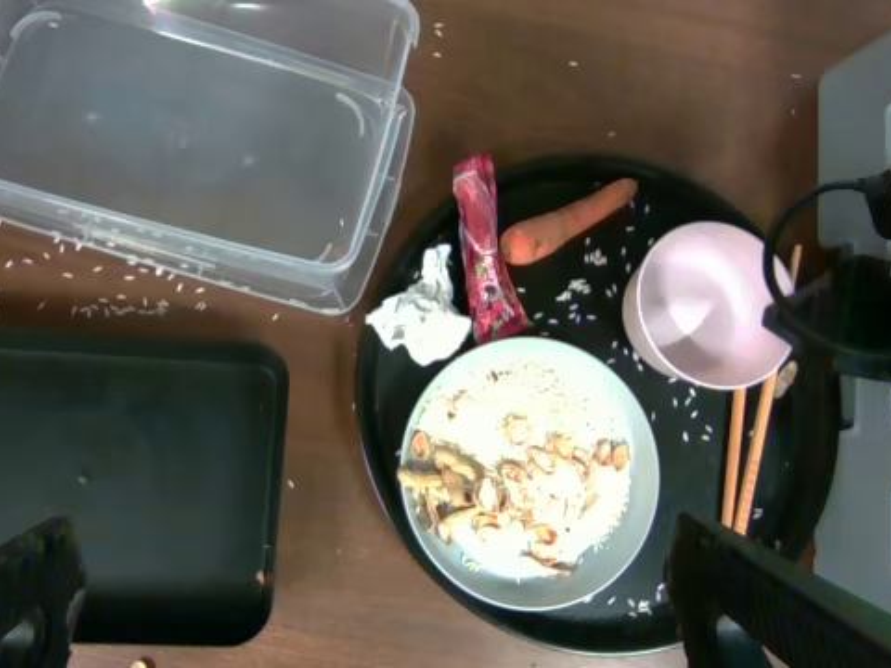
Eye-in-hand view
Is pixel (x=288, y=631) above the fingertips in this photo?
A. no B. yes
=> A
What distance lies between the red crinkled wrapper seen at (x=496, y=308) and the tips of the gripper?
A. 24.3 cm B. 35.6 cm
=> B
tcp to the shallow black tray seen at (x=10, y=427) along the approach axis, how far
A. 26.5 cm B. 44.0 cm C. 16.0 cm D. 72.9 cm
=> A
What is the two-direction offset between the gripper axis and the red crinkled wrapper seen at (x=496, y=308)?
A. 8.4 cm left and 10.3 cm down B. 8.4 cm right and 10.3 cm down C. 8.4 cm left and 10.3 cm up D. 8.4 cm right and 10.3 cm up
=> B
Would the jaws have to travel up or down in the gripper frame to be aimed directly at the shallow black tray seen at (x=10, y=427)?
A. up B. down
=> B
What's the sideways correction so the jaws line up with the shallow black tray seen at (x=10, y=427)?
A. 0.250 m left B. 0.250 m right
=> A
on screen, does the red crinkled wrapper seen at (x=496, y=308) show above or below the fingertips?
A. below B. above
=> B
